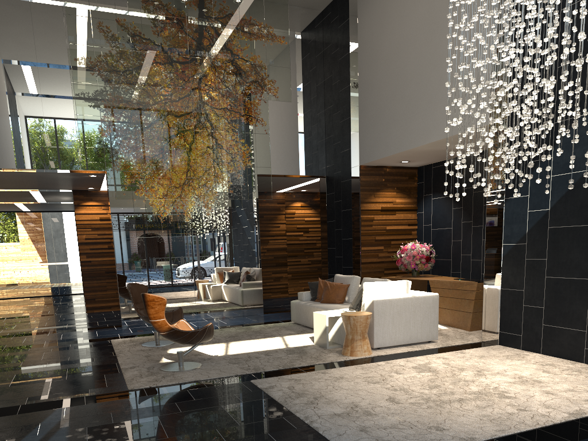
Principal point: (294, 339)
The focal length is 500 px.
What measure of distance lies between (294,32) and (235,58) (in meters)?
2.00

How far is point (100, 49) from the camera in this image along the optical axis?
25.0 ft

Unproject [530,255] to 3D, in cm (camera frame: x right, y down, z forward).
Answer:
(281, -100, 588)

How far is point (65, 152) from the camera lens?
8456 mm

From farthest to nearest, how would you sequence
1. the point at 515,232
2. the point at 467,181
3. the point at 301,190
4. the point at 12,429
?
the point at 301,190, the point at 467,181, the point at 515,232, the point at 12,429

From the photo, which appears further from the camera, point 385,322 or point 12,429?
point 385,322

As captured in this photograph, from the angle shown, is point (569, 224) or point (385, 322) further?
point (385, 322)

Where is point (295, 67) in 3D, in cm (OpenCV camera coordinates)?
(3, -537, 978)

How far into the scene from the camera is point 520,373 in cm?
507

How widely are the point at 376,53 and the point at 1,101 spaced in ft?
20.3

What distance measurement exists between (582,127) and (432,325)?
2781mm

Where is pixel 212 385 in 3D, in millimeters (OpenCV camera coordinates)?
(-840, 473, 5081)

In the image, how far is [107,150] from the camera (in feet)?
25.8

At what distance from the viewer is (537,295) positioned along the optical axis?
585 cm

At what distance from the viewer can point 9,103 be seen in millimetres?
8036

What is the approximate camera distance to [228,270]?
9889 mm

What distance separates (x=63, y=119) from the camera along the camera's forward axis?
837cm

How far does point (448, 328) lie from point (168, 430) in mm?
5291

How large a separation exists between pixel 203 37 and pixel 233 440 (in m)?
7.39

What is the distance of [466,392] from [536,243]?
2416 millimetres

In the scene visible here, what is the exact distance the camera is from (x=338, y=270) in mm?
10329

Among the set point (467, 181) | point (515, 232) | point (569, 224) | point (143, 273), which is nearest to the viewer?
point (569, 224)

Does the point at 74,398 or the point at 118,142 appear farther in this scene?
the point at 118,142
